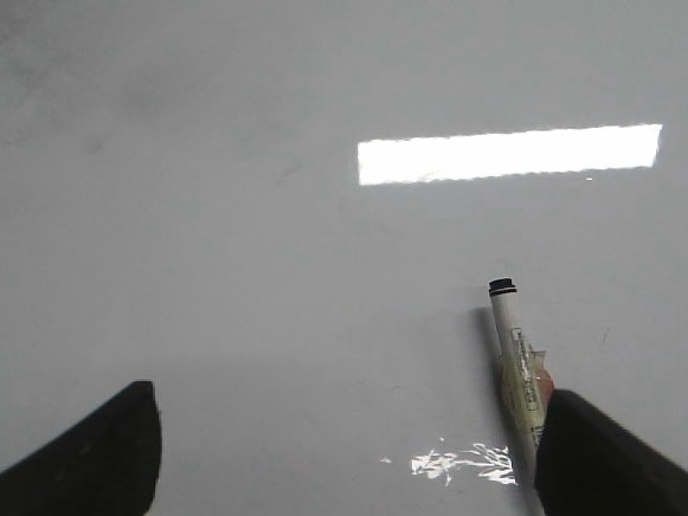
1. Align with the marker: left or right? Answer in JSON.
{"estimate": "right"}
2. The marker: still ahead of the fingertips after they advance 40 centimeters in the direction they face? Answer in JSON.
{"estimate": false}
